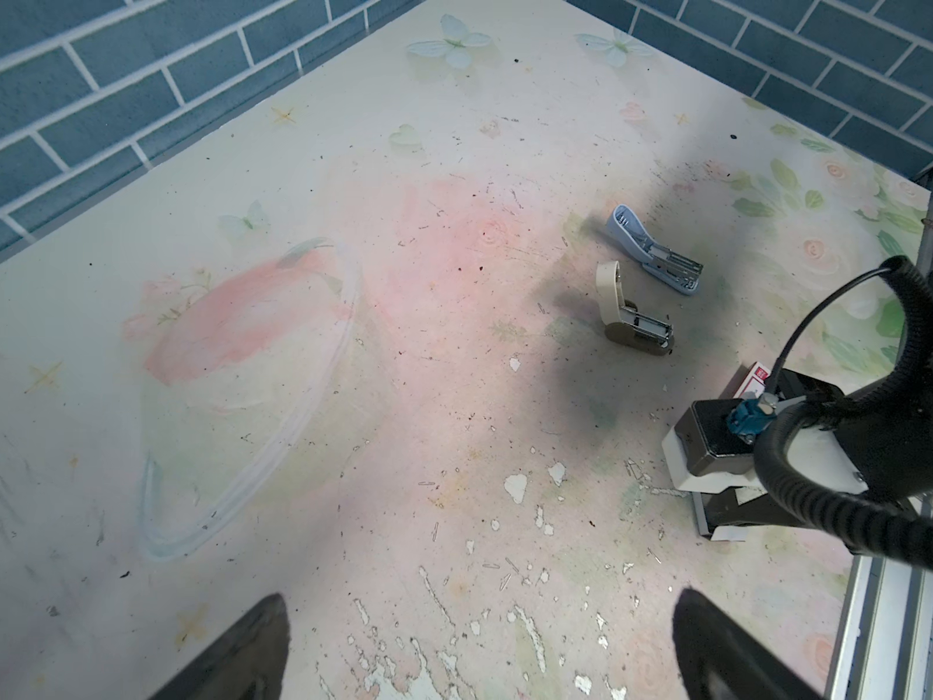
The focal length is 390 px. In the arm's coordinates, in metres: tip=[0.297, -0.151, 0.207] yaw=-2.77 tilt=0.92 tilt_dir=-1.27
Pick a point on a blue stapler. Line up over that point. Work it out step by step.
Blue stapler: pixel (677, 270)
Going straight down, the gripper lands at: (448, 595)
Error right in the picture: about 0.219 m
Error up in the picture: about 0.264 m
Picture right, in the arm's axes = (cos(yaw), sin(yaw)) = (cos(-2.77), sin(-2.77)) = (-0.932, -0.363)
Picture up, in the arm's axes = (-sin(yaw), cos(yaw)) = (0.363, -0.932)
Move = error right * picture right + error up * picture up = 0.219 * (-0.932, -0.363) + 0.264 * (0.363, -0.932) = (-0.108, -0.326) m
Target = tip + move = (0.297, -0.151) + (-0.108, -0.326) = (0.189, -0.477) m
Distance to move = sqrt((-0.108)^2 + (-0.326)^2) = 0.343 m
Lined up before the move (within 0.02 m)? 0.343 >= 0.02, so no
